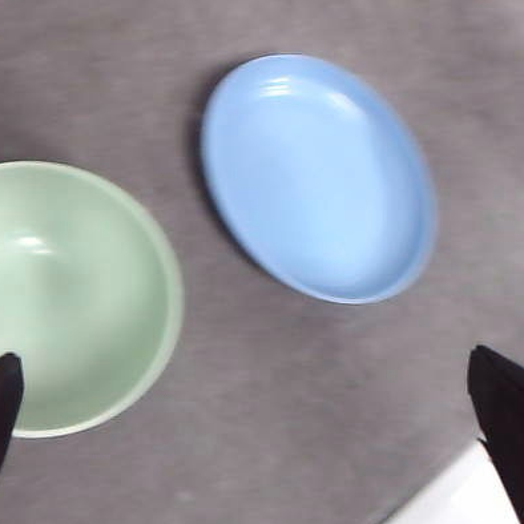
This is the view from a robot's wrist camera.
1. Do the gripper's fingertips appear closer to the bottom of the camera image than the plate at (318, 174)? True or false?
True.
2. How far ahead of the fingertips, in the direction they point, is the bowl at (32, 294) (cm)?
20.5
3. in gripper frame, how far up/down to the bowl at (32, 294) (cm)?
9.0 down
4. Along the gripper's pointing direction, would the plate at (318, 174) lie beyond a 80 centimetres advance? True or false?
False.
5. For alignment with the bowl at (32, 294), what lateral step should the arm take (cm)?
12.5 to the left
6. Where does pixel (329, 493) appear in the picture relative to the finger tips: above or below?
Below.
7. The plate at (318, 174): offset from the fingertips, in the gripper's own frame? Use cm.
5.3 to the right, 5.9 down and 34.4 forward
